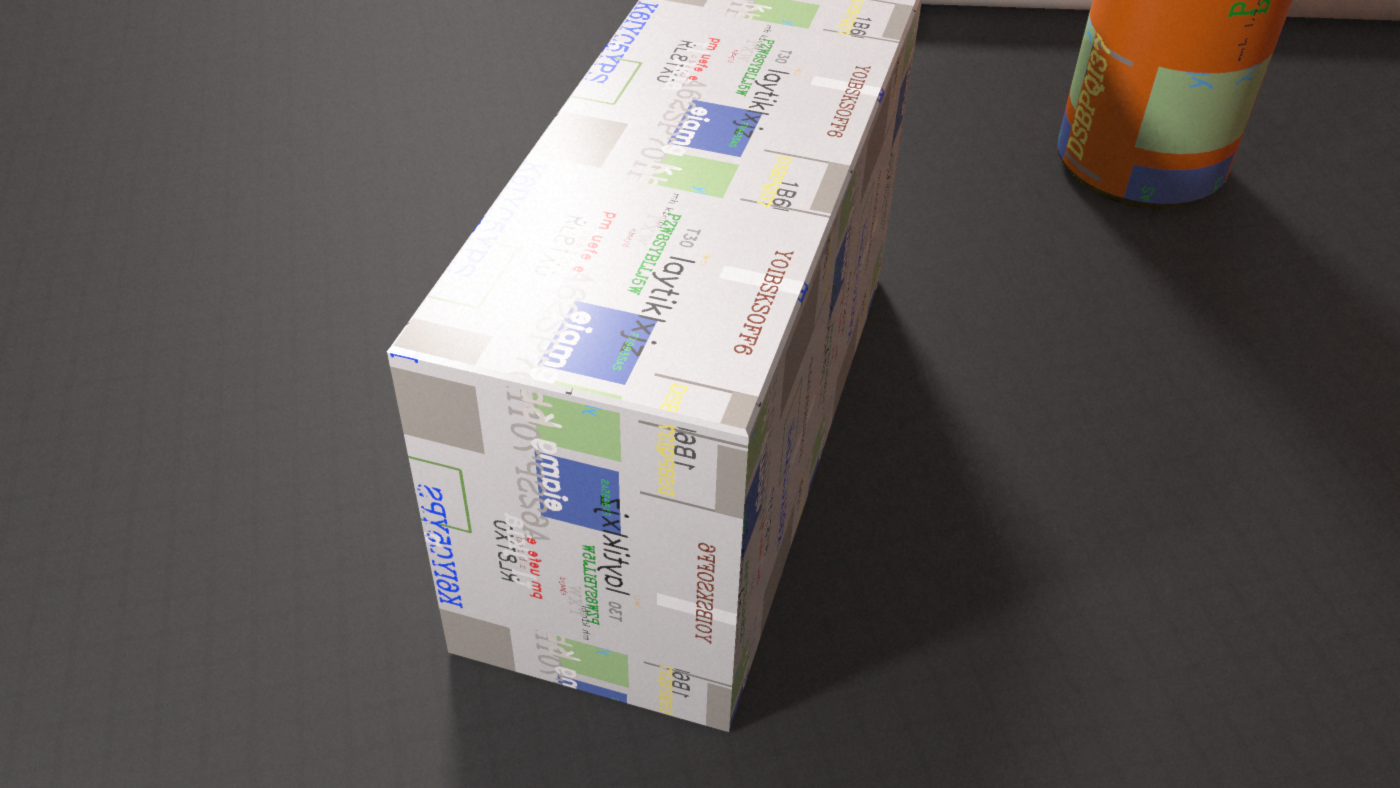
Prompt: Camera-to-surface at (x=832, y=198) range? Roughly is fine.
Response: 249 millimetres

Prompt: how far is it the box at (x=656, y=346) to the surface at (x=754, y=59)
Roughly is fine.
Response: 96 millimetres

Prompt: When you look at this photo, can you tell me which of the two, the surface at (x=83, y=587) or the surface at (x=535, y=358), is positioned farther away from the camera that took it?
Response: the surface at (x=83, y=587)

